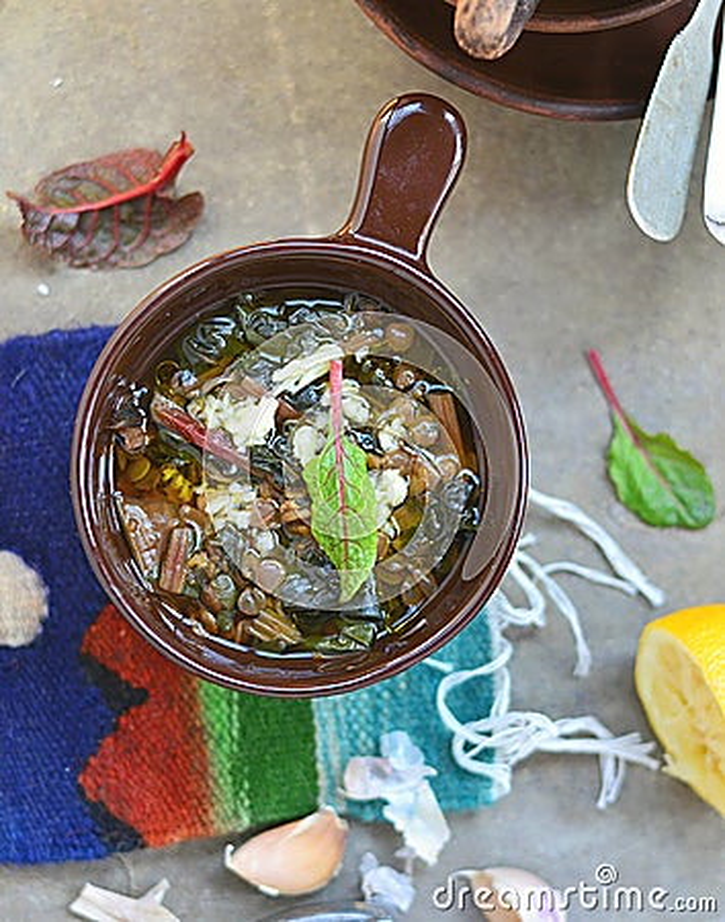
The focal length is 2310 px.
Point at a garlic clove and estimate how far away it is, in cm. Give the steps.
Location: (291, 855)
Endpoints: (236, 873), (347, 834)
Size in the image = sqrt((347 - 236)^2 + (873 - 834)^2) = 118 px
Actual size ≈ 3.4 cm
Depth = focal length * actual size / size in the image = 2310 * 3.4 / 118 = 66.6 cm
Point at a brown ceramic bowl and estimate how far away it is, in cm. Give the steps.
Location: (318, 263)
Endpoints: (224, 685), (429, 99)
Size in the image = sqrt((429 - 224)^2 + (685 - 99)^2) = 621 px
Actual size ≈ 16.1 cm
Depth = focal length * actual size / size in the image = 2310 * 16.1 / 621 = 59.9 cm
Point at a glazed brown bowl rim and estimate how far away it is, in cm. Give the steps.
Location: (121, 351)
Endpoints: (281, 695), (289, 240)
Size in the image = sqrt((289 - 281)^2 + (695 - 240)^2) = 455 px
Actual size ≈ 11.7 cm
Depth = focal length * actual size / size in the image = 2310 * 11.7 / 455 = 59.4 cm
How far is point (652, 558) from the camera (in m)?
0.691
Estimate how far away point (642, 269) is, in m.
0.694
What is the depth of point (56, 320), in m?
0.682
